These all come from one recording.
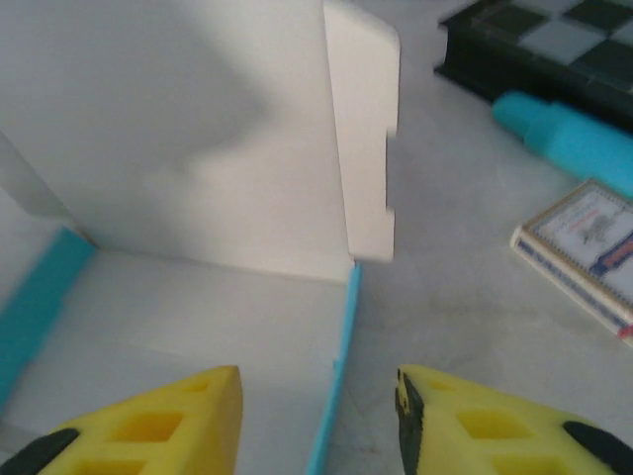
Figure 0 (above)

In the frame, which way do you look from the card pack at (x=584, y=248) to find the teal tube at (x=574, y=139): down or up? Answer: up
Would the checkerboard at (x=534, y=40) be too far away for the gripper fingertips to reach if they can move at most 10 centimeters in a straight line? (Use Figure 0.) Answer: yes
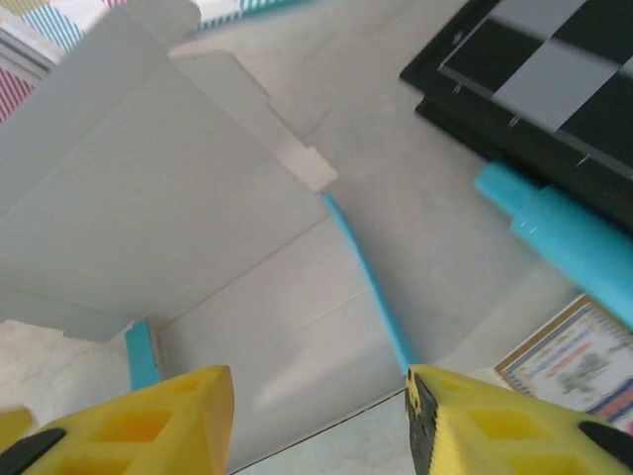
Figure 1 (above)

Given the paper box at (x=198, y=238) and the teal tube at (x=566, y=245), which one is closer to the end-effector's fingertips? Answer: the teal tube
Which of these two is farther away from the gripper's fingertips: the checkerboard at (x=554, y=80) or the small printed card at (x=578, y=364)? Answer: the checkerboard
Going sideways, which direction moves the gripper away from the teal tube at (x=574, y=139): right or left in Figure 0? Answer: left
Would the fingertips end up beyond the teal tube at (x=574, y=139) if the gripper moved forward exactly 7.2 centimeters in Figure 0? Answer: no
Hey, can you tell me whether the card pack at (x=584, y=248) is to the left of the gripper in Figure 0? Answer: no
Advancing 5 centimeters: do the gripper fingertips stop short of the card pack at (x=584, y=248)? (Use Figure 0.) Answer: yes
